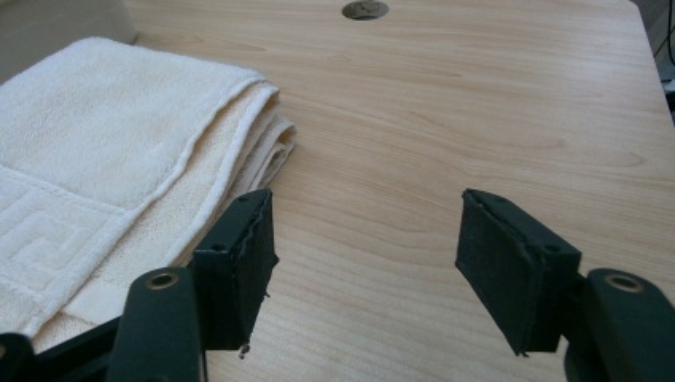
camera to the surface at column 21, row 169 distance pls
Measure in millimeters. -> 165 millimeters
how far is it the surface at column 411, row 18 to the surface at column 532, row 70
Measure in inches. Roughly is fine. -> 5 inches
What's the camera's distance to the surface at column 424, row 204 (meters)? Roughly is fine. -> 0.19 meters
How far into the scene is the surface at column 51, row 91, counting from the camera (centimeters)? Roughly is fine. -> 19 centimeters
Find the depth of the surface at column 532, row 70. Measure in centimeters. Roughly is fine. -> 27 centimeters
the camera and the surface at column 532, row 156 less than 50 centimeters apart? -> yes
